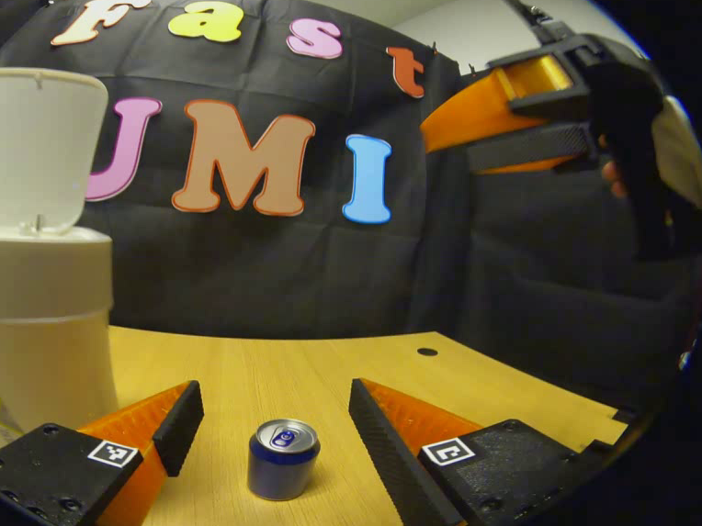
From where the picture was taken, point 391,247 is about thirty-one inches away.
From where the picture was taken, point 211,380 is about sixteen inches away.
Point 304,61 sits twenty-four inches from the camera.
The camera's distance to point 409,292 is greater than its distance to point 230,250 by ten inches.
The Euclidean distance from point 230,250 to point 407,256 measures nineteen inches.
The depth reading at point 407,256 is thirty-three inches.
